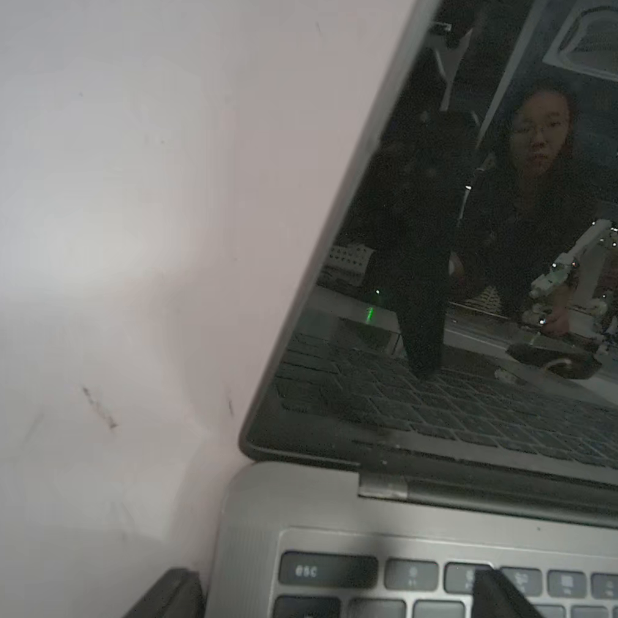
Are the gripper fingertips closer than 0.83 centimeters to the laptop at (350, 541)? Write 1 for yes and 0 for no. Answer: 0
